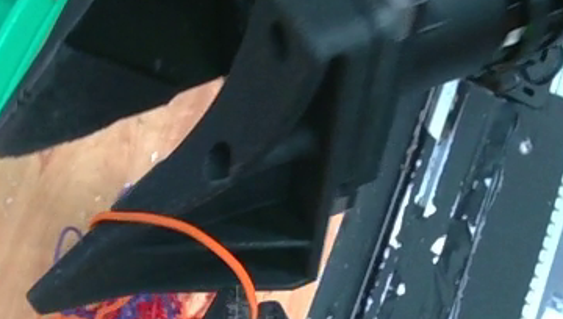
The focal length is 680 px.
depth from camera for point (524, 185)
Report lengths in centimeters.
52.2 cm
Estimate the camera's range to point (277, 158). Report lengths in centimeters.
14.2 cm
Please tell me the depth of point (246, 218) as seen from the camera. Report lengths in centimeters.
17.4 cm
Any idea how far point (246, 218) is from point (113, 41), in centimeters?
6.9 cm
How far from the camera would you say point (113, 41) is, in centimeters?
20.0 cm
depth from camera for point (50, 121)
Report lengths in centimeters.
21.0 cm
I want to know how far point (17, 149) is from the camera. Report lengths in centimeters.
21.2 cm
